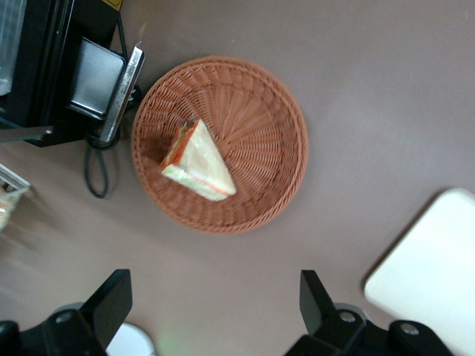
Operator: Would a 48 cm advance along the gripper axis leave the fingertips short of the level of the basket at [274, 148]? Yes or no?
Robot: no
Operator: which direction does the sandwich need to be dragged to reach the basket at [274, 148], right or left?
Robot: right
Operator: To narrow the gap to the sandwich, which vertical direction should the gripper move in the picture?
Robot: up
